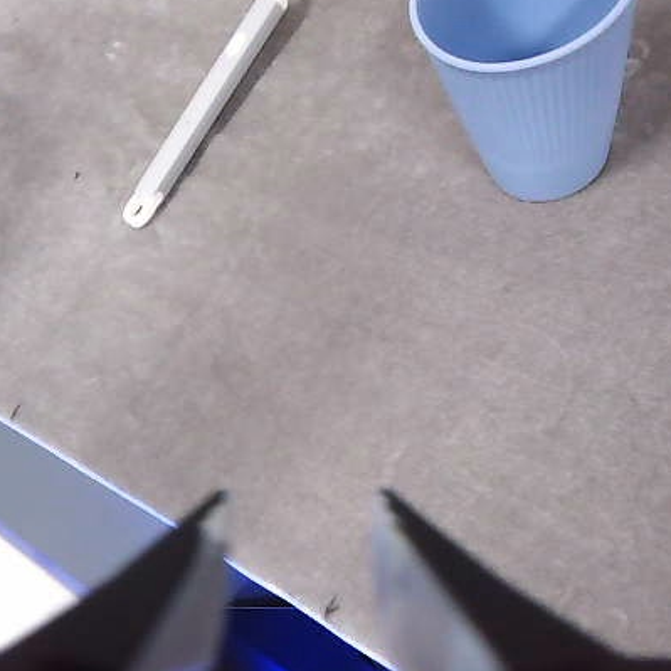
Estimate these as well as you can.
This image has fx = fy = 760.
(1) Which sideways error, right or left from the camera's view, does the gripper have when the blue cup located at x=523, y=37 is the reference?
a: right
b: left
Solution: b
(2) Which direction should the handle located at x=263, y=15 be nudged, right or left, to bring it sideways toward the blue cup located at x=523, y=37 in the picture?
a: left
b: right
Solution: b
